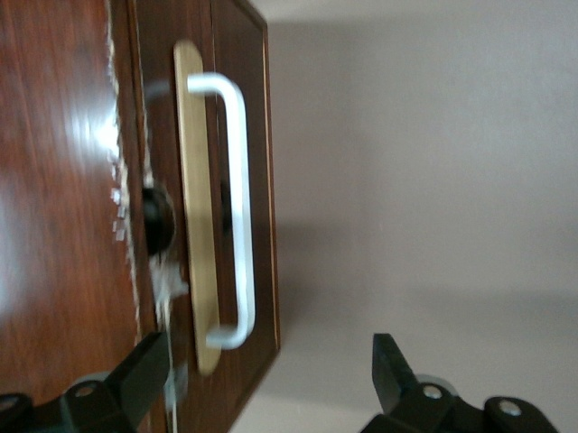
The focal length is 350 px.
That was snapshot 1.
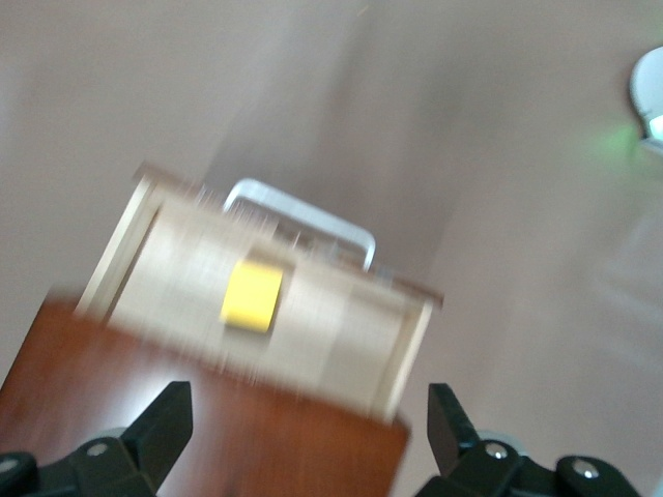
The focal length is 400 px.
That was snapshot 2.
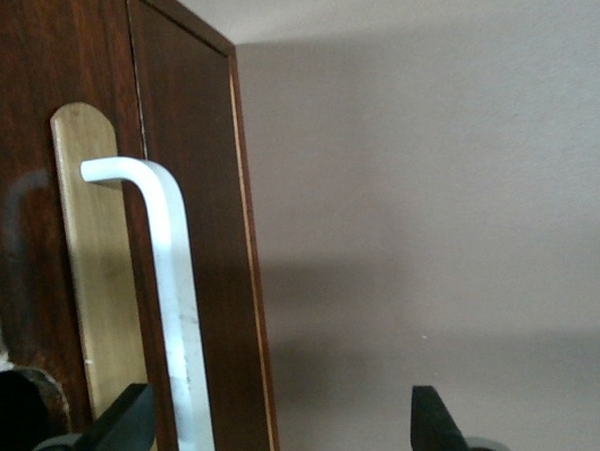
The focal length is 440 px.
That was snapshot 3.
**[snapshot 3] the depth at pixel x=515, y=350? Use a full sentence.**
The estimated depth of pixel x=515, y=350 from the camera is 0.263 m.

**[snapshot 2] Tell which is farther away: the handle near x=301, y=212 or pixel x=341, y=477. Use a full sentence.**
For the handle near x=301, y=212 versus pixel x=341, y=477, the deeper object is the handle near x=301, y=212.

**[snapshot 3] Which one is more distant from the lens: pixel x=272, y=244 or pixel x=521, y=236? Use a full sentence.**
Between pixel x=272, y=244 and pixel x=521, y=236, the object deeper in the scene is pixel x=272, y=244.

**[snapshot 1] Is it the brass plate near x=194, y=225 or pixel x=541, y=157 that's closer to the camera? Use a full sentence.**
Of the brass plate near x=194, y=225 and pixel x=541, y=157, the lower depth value goes to the brass plate near x=194, y=225.

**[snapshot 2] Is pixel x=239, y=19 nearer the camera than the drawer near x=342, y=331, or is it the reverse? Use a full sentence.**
Looking at pixel x=239, y=19 and the drawer near x=342, y=331, the camera sits closer to the drawer near x=342, y=331.

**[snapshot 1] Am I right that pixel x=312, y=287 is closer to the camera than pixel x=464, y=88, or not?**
No

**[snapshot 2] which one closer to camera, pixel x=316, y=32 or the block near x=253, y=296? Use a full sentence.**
Of the block near x=253, y=296 and pixel x=316, y=32, the one nearer the lens is the block near x=253, y=296.

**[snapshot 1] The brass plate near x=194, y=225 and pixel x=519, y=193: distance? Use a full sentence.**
Measured in 3D, the distance from the brass plate near x=194, y=225 to pixel x=519, y=193 is 0.275 m.

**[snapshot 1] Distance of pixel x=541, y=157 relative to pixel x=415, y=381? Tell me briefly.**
Pixel x=415, y=381 and pixel x=541, y=157 are 0.270 m apart.

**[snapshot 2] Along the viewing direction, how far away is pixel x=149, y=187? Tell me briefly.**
From the lens, pixel x=149, y=187 is about 0.434 m away.

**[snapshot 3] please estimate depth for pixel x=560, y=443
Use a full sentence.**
Relative to the camera, pixel x=560, y=443 sits at a depth of 0.257 m.

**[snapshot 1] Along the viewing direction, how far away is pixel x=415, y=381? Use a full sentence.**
Relative to the camera, pixel x=415, y=381 sits at a depth of 0.115 m.

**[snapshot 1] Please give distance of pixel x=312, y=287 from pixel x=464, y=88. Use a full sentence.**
In the real scene, pixel x=312, y=287 and pixel x=464, y=88 are separated by 0.236 m, point to point.

